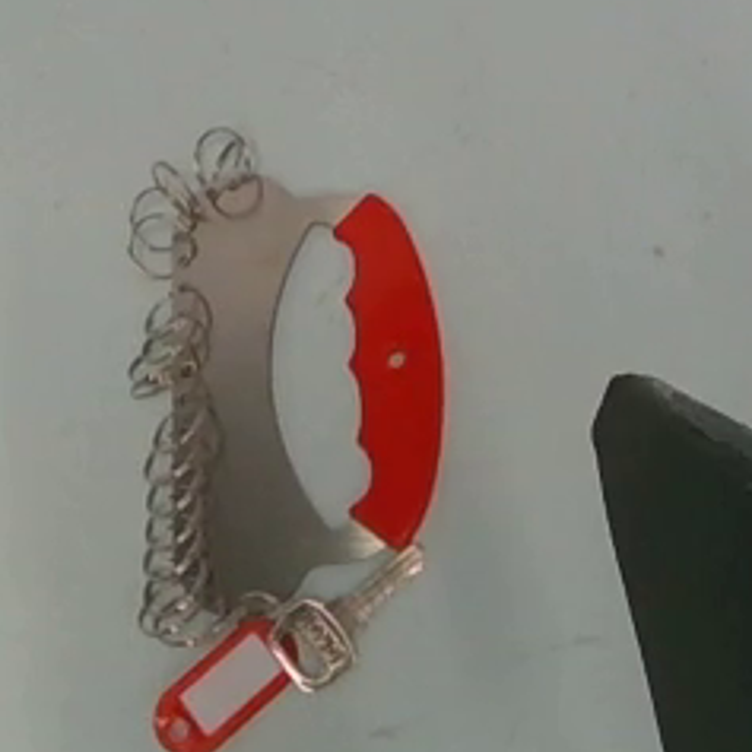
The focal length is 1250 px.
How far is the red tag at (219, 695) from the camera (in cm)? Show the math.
True size ≈ 4.3 cm
Edges: (164, 748), (270, 648)
Size in pixels = √((270 - 164)² + (748 - 648)²) = 146 px
Depth = focal length × true size / size in pixels = 1250 × 4.3 / 146 = 36.8 cm
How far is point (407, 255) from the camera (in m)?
0.407
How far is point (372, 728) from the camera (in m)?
0.353
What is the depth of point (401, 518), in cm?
37.4
